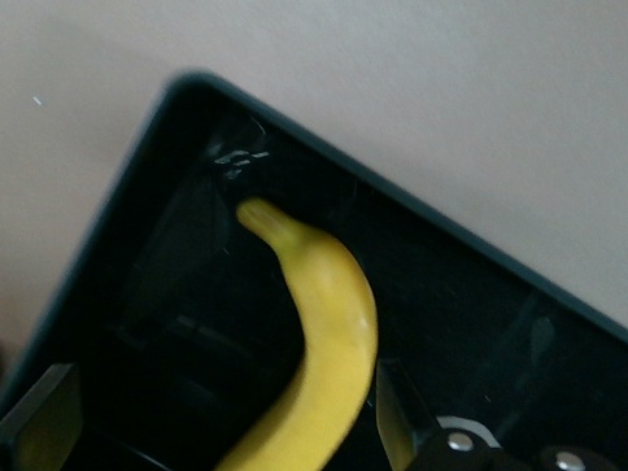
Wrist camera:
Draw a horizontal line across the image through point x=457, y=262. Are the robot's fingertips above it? No.
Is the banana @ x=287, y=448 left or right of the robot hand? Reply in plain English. From what I can see, right.
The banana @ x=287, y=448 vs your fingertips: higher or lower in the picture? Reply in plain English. The banana @ x=287, y=448 is lower in the picture.
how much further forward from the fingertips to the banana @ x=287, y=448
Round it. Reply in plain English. 9 centimetres.
